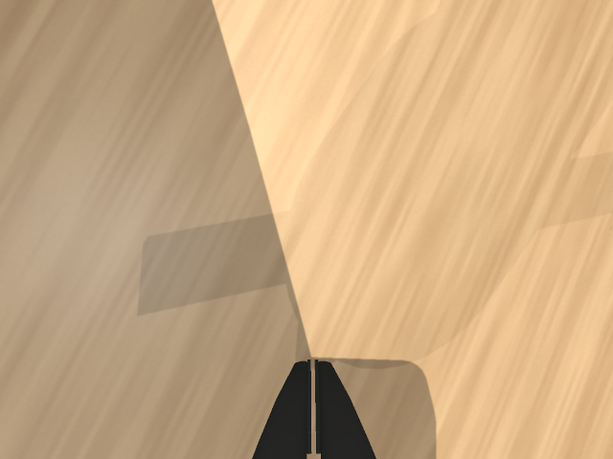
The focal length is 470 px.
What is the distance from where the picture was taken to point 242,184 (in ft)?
0.413

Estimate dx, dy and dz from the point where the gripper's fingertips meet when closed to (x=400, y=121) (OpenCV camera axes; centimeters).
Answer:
(2.6, -6.9, 1.2)

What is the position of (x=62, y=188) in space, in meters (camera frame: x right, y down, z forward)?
(-0.060, -0.010, 0.116)

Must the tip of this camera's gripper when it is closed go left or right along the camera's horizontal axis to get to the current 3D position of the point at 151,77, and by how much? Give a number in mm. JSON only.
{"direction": "left", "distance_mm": 42}

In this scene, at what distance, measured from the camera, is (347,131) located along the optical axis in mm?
133

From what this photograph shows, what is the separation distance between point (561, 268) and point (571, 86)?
59mm

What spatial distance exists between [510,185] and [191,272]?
100mm

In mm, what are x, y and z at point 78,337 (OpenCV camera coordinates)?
(-56, 27, 115)

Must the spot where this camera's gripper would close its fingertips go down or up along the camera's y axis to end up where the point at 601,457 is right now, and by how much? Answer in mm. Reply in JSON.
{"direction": "down", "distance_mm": 36}

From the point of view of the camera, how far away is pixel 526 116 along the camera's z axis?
0.483 feet

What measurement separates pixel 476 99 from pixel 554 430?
0.348ft

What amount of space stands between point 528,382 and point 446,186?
0.216 ft

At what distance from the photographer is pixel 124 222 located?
4.67 inches

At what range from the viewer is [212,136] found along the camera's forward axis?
12.4cm

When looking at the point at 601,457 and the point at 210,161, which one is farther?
the point at 601,457

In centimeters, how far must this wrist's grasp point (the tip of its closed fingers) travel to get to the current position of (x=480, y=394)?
5.4

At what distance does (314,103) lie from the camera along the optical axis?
0.431ft

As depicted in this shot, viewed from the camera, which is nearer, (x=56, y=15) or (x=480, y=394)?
(x=56, y=15)

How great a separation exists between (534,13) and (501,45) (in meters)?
0.017

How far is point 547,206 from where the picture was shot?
148 millimetres

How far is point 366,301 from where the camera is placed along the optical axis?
0.133 metres

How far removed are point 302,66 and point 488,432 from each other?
12.1 cm

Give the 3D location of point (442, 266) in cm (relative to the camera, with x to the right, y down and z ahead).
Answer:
(4.1, 1.1, 13.9)

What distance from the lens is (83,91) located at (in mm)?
117
